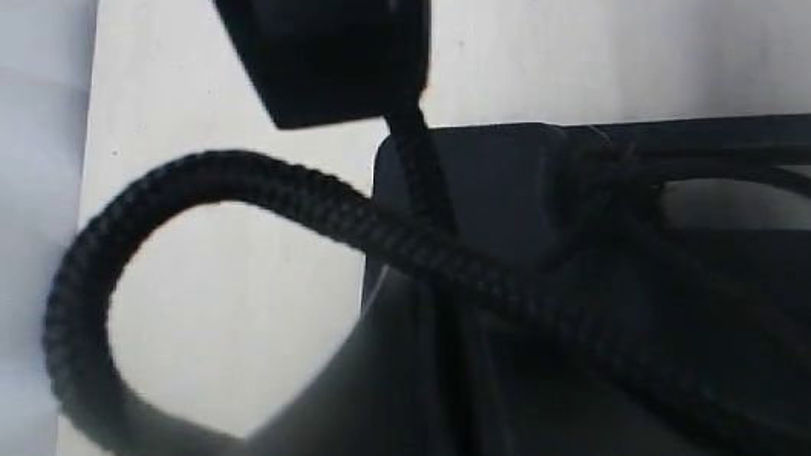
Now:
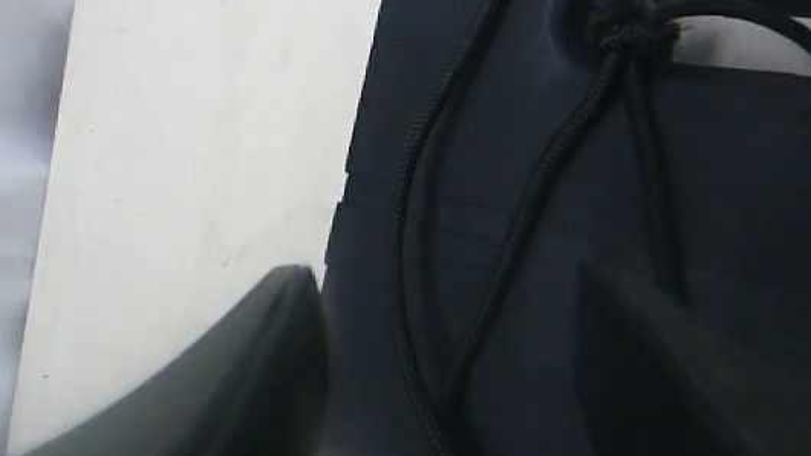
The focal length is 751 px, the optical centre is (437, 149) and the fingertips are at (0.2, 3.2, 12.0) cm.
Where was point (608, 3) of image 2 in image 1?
[593, 174]
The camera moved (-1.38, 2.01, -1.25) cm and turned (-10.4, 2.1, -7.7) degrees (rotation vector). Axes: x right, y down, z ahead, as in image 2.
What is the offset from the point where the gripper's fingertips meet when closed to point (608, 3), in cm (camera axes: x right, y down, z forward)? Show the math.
In image 1: (593, 174)
Lens distortion: small
Without the rotation = (593, 174) rotated by (10.4, -2.1, 7.7) degrees = (570, 57)
Disparity in y = 57 − 3 = 54 px
Pixels from centre = 57 − 149 = -92 px
Depth = (focal length × move down − pixels from centre × move ahead) ÷ disparity = (751 × 2.01 − (-92) × (-1.25)) ÷ 54 = (1509.51 − 115) ÷ 54 = 1394.51 ÷ 54 = 25.8 cm
Right of the camera = (x − centre x) × depth ÷ focal length = (608 − 437) × 25.8 ÷ 751 = 5.9 cm
Down from the camera = (y − centre y) × depth ÷ focal length = (3 − 149) × 25.8 ÷ 751 = -5.0 cm
From the fingertips = (right, down, depth) − fingertips = (5.9, -5.0, 25.8) − (0.2, 3.2, 12.0) = (5.7, -8.2, 13.8) cm
Between the fingers? no
